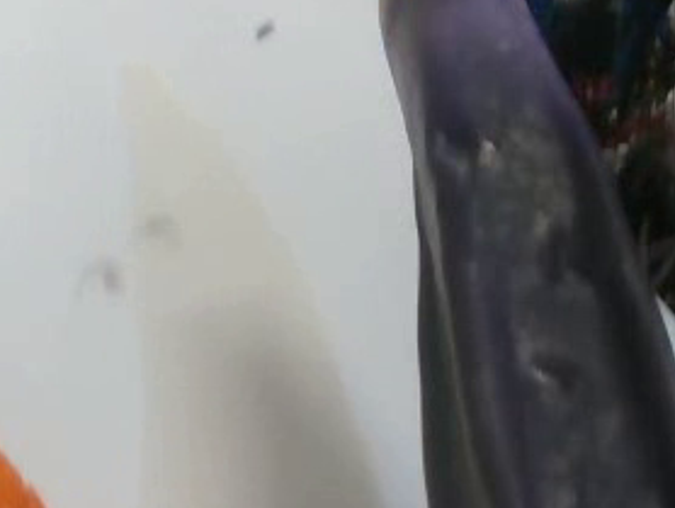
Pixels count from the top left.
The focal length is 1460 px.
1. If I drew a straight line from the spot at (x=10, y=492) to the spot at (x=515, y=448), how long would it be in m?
Approximately 0.097 m.
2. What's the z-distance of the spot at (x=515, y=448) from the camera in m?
Approximately 0.175 m.
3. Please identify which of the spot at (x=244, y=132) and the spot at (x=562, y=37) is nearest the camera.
The spot at (x=244, y=132).
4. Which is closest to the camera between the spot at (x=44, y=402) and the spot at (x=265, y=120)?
The spot at (x=44, y=402).
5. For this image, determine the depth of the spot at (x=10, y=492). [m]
Approximately 0.236 m.
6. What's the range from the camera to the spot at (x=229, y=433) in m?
Approximately 0.311 m.
